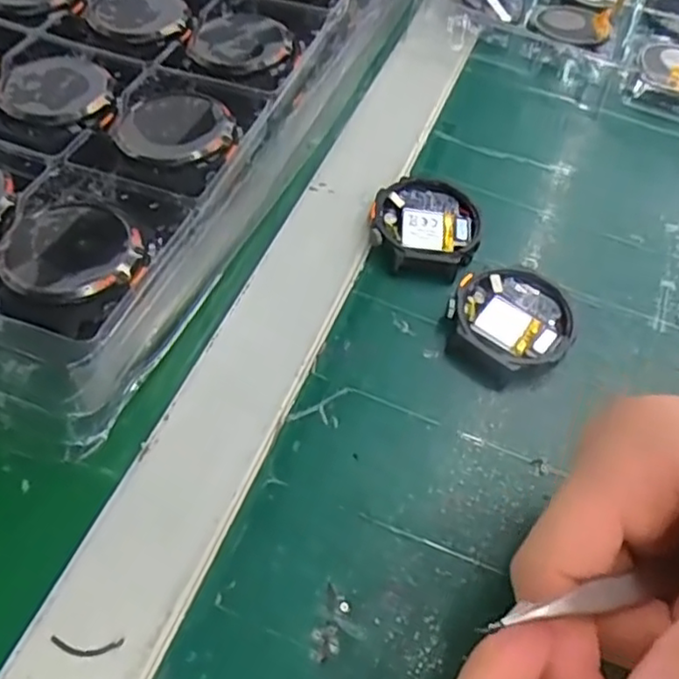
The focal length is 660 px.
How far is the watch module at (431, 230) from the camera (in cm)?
29.5
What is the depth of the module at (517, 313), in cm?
27.1
